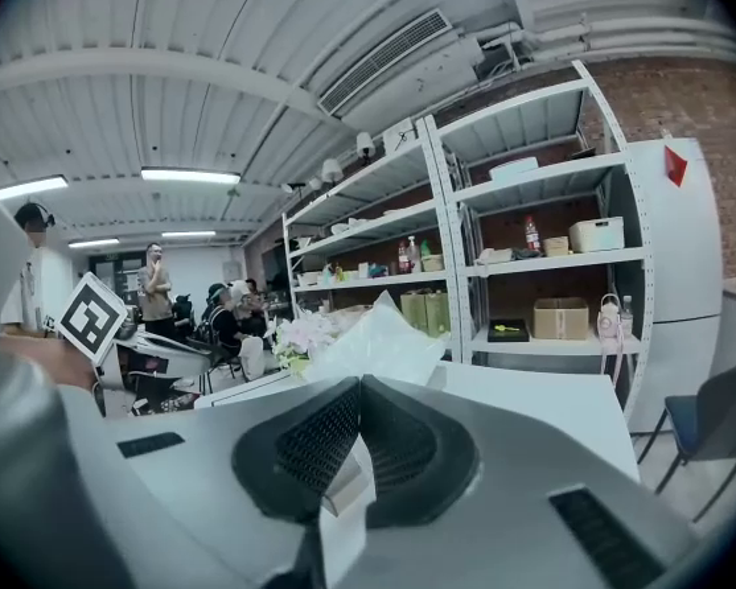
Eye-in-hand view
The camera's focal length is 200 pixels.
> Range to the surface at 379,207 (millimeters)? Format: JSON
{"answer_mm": 2082}
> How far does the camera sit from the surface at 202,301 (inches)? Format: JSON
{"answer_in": 191.6}
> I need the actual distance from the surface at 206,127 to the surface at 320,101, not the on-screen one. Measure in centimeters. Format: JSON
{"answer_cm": 131.0}
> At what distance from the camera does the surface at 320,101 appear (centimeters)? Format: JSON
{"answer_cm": 127.9}
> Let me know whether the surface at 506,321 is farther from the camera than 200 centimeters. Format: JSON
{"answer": false}
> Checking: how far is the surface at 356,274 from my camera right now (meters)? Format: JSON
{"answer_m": 1.745}
